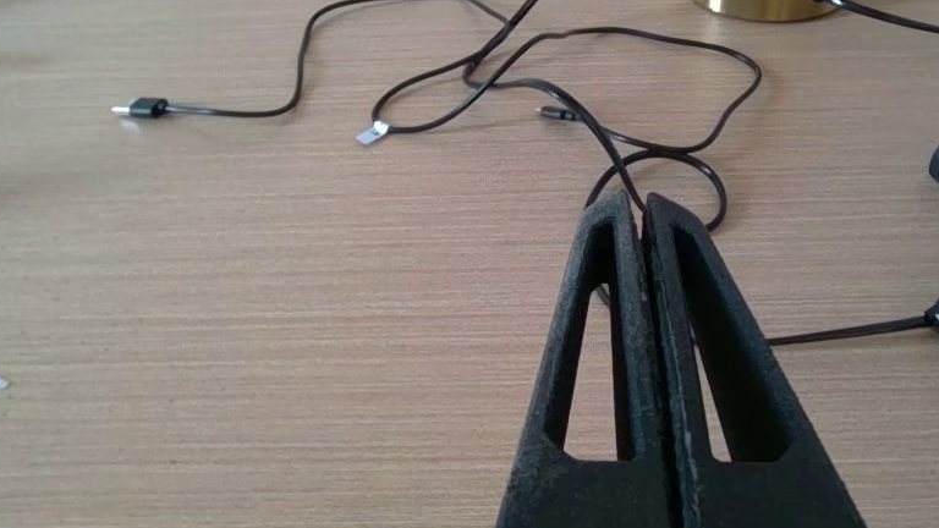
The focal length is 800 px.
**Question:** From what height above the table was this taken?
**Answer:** ~28.0cm

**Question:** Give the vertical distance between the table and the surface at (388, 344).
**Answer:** ~0.0cm

